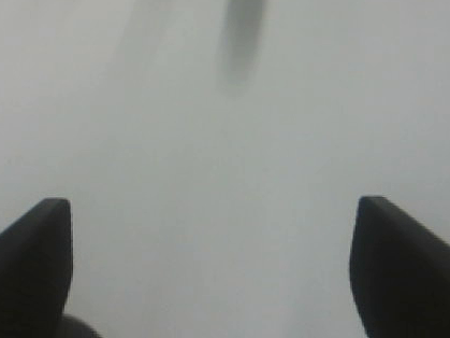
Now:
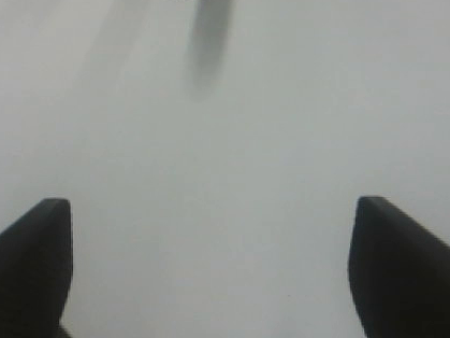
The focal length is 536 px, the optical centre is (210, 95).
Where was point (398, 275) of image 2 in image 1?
on the gripper
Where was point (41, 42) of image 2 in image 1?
[69, 27]
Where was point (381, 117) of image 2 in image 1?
[427, 110]
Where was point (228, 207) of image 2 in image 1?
[263, 207]
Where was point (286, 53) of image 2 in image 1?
[324, 37]
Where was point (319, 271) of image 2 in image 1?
hidden
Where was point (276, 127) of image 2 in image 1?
[313, 121]
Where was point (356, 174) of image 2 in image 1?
[398, 173]
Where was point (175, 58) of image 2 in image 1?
[207, 44]
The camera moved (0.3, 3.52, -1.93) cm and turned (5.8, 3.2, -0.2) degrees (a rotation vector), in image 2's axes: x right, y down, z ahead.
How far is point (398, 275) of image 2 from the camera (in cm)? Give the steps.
In image 1: it moves with the camera, so can't triangulate
Estimated depth ~ 9.7 cm
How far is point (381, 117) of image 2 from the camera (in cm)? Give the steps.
In image 1: (427, 110)
Lens distortion: small
Corrected for the turn = (427, 110) rotated by (-5.8, -3.2, 0.2) degrees = (394, 164)
Disparity in y = 164 - 117 = 47 px
Pixels from centre = 164 - 95 = 69 px
Depth = (focal length * move down - pixels from centre * move ahead) / disparity = (536 * 3.52 - 69 * (-1.93)) / 47 = (1886.72 - (-133.17)) / 47 = 2019.89 / 47 = 43.0 cm
